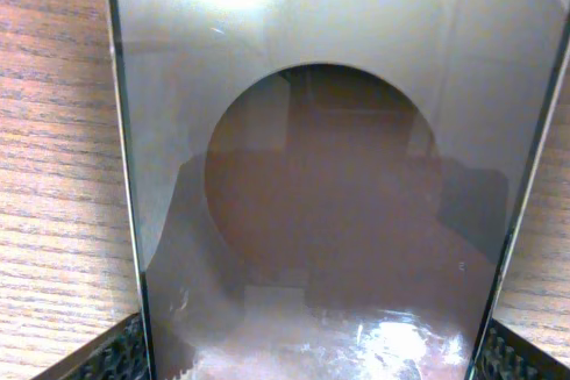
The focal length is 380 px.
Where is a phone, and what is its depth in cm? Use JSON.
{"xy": [335, 115], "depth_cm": 7.4}
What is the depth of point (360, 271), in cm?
8.4
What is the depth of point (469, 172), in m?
0.078
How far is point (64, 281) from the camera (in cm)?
9.2
